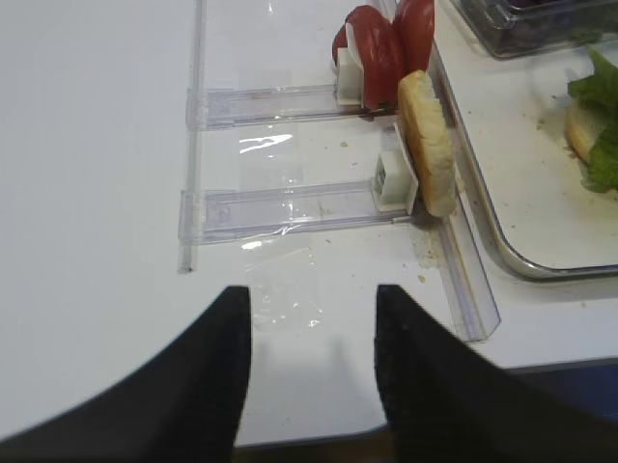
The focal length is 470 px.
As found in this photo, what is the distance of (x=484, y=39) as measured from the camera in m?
0.46

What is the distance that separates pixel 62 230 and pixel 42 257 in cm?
2.5

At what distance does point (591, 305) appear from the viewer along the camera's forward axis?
32.4 centimetres

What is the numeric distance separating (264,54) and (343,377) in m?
0.33

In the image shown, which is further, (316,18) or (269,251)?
(316,18)

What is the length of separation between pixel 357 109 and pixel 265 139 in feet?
0.30

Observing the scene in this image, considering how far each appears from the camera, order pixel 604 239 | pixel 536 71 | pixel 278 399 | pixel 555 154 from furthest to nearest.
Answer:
pixel 536 71, pixel 555 154, pixel 604 239, pixel 278 399

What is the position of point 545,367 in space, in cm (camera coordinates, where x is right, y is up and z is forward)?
(14.9, -10.1, 30.3)

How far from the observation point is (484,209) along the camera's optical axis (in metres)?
0.36

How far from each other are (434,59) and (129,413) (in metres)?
0.45

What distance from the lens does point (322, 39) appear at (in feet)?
1.64

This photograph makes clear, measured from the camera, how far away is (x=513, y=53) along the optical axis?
453 mm

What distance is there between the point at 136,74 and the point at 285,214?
8.94 inches

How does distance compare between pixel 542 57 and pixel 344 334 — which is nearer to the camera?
pixel 344 334

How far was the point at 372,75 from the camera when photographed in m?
0.39

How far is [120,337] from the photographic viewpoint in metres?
0.32

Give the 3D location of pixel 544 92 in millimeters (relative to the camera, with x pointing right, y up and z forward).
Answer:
(210, 106, 429)

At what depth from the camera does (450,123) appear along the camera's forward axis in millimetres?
413

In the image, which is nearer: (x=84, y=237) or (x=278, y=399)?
(x=278, y=399)

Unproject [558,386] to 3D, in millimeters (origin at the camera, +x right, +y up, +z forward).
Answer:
(158, -113, 304)

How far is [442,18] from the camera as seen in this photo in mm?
490

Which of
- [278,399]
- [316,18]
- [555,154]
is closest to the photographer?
[278,399]

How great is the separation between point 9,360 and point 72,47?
1.084ft
